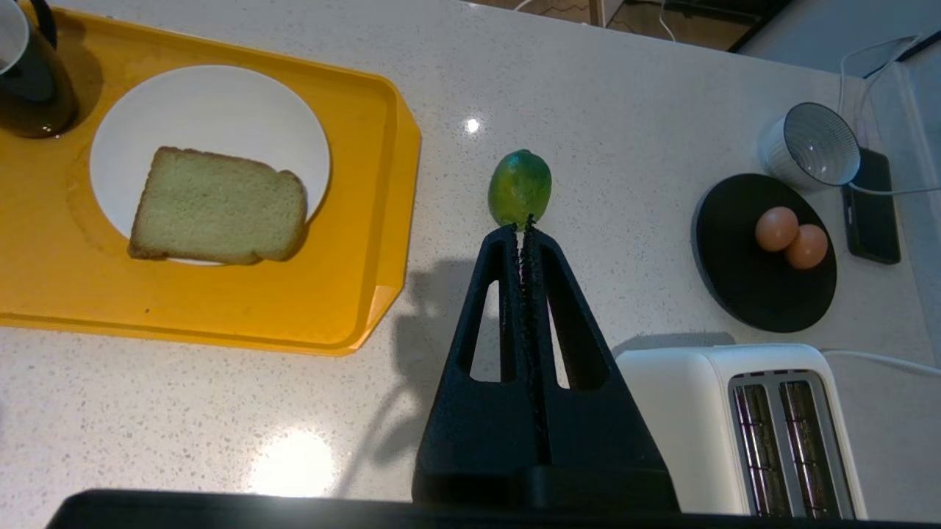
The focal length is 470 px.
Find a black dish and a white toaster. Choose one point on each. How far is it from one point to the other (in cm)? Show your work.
Black dish: pixel (742, 293), depth ≈ 55.4 cm
White toaster: pixel (750, 419), depth ≈ 35.5 cm
Gap in the image plane ≈ 13.5 cm
Depth gap = 55.4 - 35.5 = 19.9 cm
Distance = sqrt(gap in the image plane^2 + depth gap^2) = sqrt(13.5^2 + 19.9^2) = 24.0 cm
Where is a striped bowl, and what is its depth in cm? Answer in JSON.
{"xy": [811, 151], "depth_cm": 61.0}
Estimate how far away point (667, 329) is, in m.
0.532
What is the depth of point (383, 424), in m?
0.435
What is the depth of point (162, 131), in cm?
43.8
